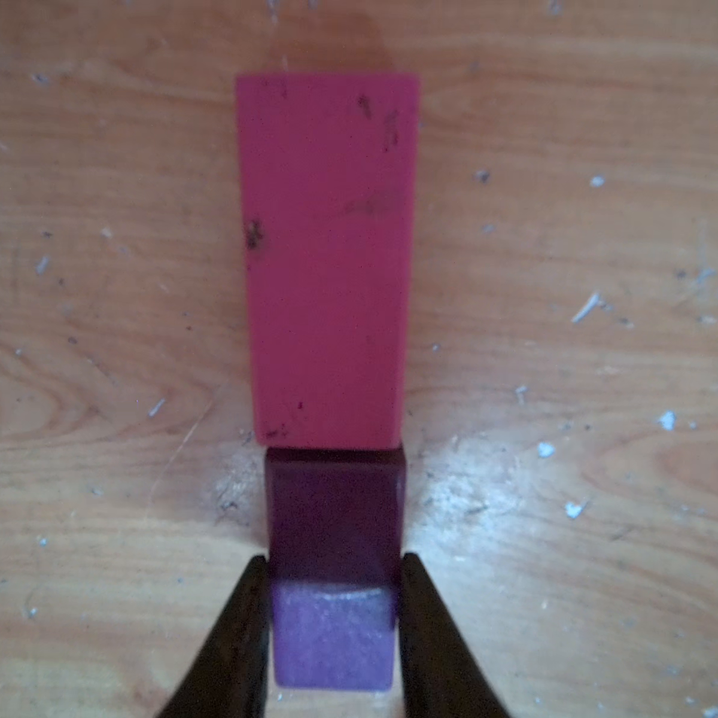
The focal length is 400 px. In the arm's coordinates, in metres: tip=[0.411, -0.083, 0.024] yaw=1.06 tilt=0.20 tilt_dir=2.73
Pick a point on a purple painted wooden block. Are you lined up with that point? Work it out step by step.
Purple painted wooden block: at (334, 634)
Where the gripper would land: (334, 574)
Error right in the picture ≈ 0.000 m
Error up in the picture ≈ -0.008 m
Picture right, in the arm's axes = (cos(yaw), sin(yaw)) = (cos(1.06), sin(1.06)) = (0.489, 0.872)
Picture up, in the arm's axes = (-sin(yaw), cos(yaw)) = (-0.872, 0.489)
Move = error right × picture right + error up × picture up = 0.000 × (0.489, 0.872) + (-0.008) × (-0.872, 0.489) = (0.007, -0.004) m
Goal = tip + move = (0.411, -0.083) + (0.007, -0.004) = (0.418, -0.087) m
Distance to move = √(0.007² + (-0.004)²) = 0.008 m
Lined up (within 0.02 m)? 0.008 < 0.02, so yes
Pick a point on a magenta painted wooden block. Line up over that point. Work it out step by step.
Magenta painted wooden block: at (328, 261)
Where the gripper would land: (334, 574)
Error right in the picture ≈ -0.001 m
Error up in the picture ≈ 0.069 m
Picture right, in the arm's axes = (cos(yaw), sin(yaw)) = (cos(1.06), sin(1.06)) = (0.489, 0.872)
Picture up, in the arm's axes = (-sin(yaw), cos(yaw)) = (-0.872, 0.489)
Move = error right × picture right + error up × picture up = -0.001 × (0.489, 0.872) + 0.069 × (-0.872, 0.489) = (-0.061, 0.033) m
Goal = tip + move = (0.411, -0.083) + (-0.061, 0.033) = (0.350, -0.050) m
Distance to move = √((-0.061)² + 0.033²) = 0.069 m
Lined up before moving (within 0.02 m)? 0.069 ≥ 0.02, so no
